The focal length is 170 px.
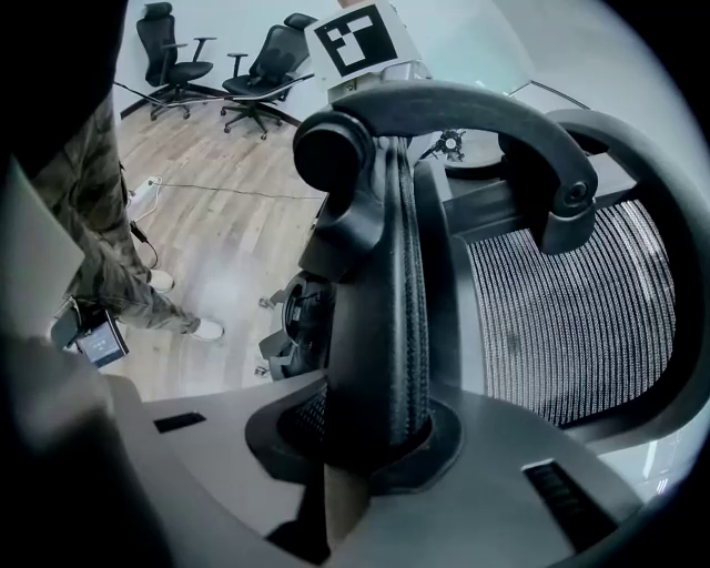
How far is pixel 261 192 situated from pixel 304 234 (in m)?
0.472

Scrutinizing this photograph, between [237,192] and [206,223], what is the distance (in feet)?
1.079

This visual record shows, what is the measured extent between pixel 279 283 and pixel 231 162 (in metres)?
1.079

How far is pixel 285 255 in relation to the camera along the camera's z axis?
1.062 meters

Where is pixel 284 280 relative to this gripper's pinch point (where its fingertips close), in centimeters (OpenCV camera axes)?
(-44.4, -6.2, 90.9)

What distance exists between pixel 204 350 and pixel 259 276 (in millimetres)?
508

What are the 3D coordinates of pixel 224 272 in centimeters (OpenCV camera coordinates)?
(-75.1, -5.2, 81.8)

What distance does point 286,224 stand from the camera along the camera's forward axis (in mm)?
1126

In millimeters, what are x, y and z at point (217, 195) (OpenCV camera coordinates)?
(-936, -584, 875)

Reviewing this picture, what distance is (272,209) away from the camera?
1091 mm

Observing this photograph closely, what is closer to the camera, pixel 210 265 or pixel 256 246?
pixel 210 265

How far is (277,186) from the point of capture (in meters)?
1.161

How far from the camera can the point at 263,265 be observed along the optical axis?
96.1cm

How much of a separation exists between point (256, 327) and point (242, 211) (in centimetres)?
77.4

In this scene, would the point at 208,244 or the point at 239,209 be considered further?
the point at 239,209

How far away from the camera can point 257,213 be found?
1.021 m

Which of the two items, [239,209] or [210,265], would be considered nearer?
[210,265]

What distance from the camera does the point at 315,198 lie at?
1343mm

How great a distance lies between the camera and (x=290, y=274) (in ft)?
3.432

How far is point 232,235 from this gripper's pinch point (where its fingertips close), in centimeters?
114.2

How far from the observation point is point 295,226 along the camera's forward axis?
1.162 metres

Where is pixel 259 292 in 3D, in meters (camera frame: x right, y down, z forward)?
(-0.568, 0.064, 0.906)

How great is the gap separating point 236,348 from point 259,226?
770 millimetres
